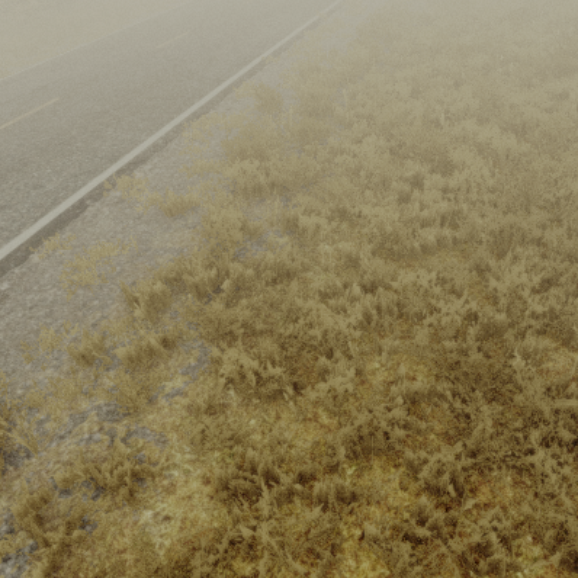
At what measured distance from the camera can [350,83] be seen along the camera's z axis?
34.5 ft

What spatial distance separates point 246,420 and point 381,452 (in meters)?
1.30

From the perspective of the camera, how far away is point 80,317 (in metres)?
5.68

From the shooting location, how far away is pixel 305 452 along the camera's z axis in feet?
13.4

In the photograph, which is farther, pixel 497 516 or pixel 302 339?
pixel 302 339

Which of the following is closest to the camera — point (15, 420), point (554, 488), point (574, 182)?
point (554, 488)

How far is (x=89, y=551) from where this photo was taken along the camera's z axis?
371cm

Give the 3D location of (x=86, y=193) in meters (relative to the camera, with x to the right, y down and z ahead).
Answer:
(-3.19, -1.54, 7.74)

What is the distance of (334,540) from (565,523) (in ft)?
5.26

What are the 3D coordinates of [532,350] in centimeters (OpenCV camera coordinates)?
(229, 58, 418)

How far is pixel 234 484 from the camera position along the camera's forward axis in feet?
12.4

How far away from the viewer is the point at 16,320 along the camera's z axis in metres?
5.82

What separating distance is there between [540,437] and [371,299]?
2117 mm

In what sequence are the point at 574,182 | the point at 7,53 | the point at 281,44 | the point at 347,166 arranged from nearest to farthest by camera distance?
the point at 574,182 < the point at 347,166 < the point at 281,44 < the point at 7,53

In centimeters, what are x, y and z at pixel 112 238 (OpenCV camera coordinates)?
(-247, -73, 688)

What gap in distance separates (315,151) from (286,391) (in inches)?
194

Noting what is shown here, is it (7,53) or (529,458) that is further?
(7,53)

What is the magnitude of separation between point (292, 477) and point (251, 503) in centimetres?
43

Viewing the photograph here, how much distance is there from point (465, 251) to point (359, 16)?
13135mm

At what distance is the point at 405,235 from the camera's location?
5562mm

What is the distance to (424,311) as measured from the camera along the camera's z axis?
4.48 meters

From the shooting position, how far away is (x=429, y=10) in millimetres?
14377
